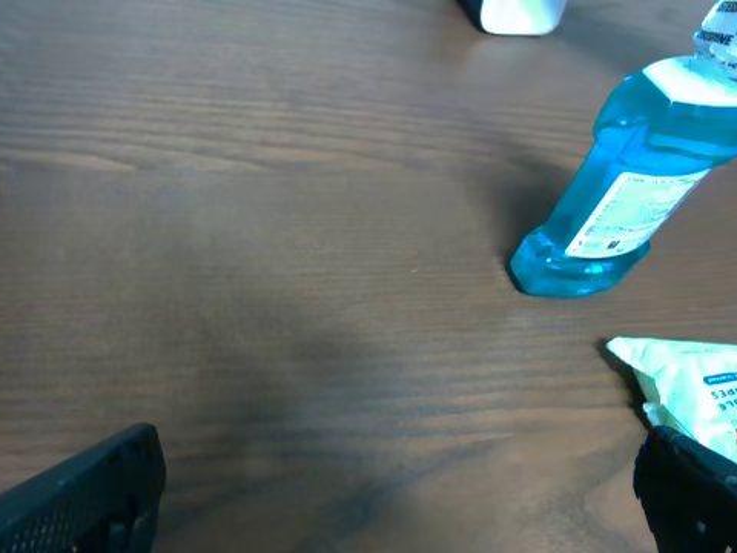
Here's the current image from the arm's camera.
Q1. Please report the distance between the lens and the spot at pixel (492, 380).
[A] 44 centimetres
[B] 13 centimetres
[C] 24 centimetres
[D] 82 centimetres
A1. [C]

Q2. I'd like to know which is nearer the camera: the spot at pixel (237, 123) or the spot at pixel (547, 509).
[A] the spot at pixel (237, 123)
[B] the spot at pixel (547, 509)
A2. [B]

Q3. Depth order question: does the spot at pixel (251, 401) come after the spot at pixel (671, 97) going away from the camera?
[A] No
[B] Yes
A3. [B]

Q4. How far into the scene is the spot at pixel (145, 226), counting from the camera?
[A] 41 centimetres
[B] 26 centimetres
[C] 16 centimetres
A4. [B]

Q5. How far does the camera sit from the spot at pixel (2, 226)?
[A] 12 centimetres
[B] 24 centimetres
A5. [B]

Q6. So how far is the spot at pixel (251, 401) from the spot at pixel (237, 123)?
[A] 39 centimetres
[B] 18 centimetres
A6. [B]

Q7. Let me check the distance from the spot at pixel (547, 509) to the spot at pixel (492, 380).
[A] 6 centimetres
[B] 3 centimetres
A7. [A]

